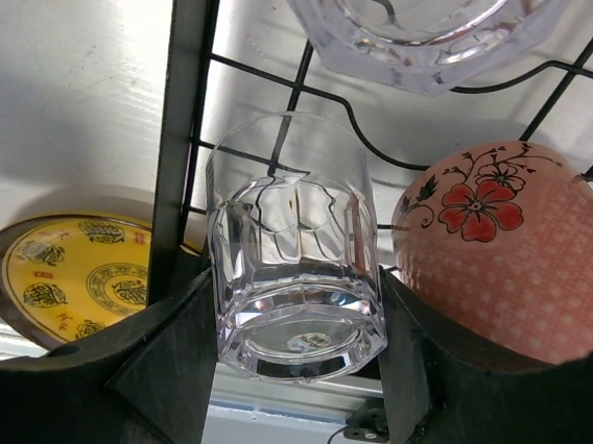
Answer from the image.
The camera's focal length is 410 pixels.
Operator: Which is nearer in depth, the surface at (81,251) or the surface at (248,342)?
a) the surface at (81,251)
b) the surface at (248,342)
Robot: b
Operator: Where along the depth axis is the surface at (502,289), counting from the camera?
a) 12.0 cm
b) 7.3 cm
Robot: a
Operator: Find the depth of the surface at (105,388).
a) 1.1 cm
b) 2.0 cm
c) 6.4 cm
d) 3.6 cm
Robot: c
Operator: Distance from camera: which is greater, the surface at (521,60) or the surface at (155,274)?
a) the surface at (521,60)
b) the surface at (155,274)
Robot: b
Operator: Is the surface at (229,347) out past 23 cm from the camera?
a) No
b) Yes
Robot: a
